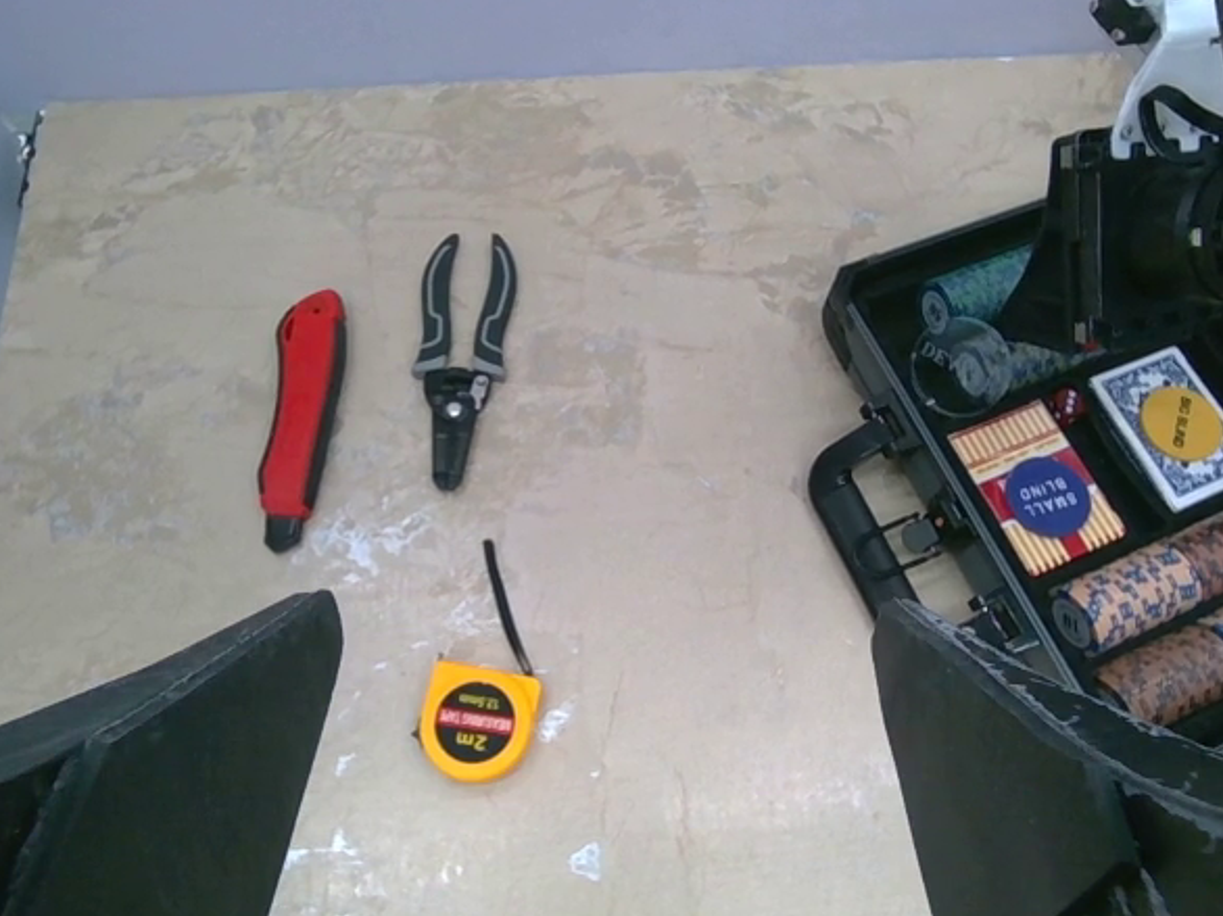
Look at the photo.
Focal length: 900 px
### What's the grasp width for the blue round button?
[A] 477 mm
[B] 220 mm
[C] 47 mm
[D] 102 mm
C

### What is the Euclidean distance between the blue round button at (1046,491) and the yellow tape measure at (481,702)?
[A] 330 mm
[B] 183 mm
A

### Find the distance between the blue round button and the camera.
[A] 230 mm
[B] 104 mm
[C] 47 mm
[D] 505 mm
D

